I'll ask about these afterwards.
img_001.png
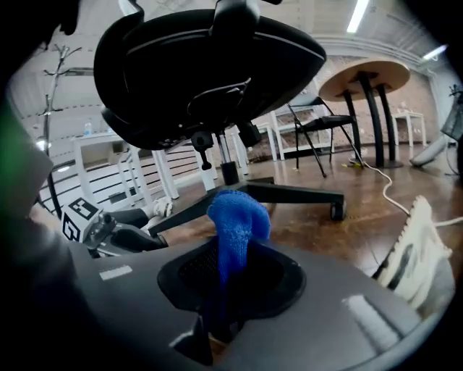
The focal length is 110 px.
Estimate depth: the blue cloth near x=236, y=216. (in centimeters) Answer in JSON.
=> {"estimate_cm": 9.7}
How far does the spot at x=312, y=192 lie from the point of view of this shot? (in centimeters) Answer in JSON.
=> {"estimate_cm": 27.0}
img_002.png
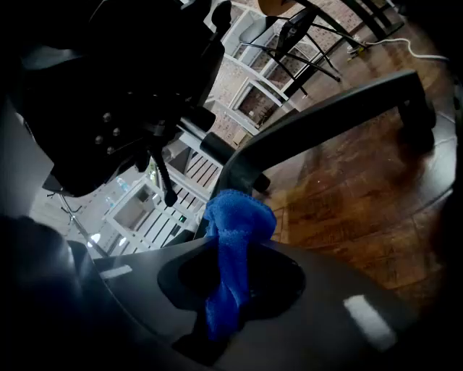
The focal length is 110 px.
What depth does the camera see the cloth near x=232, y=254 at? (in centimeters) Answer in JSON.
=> {"estimate_cm": 8.6}
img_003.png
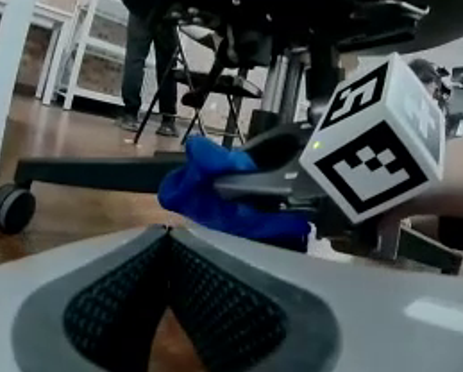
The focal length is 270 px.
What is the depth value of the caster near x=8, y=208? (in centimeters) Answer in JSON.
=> {"estimate_cm": 27.3}
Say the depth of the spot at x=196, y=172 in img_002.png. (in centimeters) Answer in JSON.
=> {"estimate_cm": 271.5}
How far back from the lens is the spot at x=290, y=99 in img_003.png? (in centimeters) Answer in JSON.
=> {"estimate_cm": 40.2}
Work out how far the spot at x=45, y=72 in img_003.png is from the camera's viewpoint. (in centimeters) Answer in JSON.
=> {"estimate_cm": 178.7}
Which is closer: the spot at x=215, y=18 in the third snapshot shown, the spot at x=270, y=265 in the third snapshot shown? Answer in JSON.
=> {"estimate": "spot at x=270, y=265 in the third snapshot shown"}
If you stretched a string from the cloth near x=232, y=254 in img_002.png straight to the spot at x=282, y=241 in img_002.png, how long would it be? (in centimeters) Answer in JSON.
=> {"estimate_cm": 14.9}
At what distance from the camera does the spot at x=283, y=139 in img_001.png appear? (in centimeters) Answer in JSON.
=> {"estimate_cm": 237.0}
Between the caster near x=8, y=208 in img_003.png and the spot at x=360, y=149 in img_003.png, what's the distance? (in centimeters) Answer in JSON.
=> {"estimate_cm": 36.7}
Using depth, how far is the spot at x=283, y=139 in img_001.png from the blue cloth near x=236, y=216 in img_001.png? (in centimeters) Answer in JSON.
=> {"estimate_cm": 277.2}
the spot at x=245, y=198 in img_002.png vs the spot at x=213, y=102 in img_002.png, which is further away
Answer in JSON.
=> {"estimate": "spot at x=213, y=102 in img_002.png"}
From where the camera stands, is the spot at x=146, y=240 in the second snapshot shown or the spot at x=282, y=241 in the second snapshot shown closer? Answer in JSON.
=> {"estimate": "spot at x=282, y=241 in the second snapshot shown"}
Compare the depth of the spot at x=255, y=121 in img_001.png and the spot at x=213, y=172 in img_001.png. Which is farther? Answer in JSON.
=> {"estimate": "spot at x=255, y=121 in img_001.png"}
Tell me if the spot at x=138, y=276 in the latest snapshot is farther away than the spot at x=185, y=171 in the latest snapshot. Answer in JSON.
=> {"estimate": false}
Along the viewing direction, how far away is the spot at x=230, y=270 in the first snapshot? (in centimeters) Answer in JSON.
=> {"estimate_cm": 9.0}
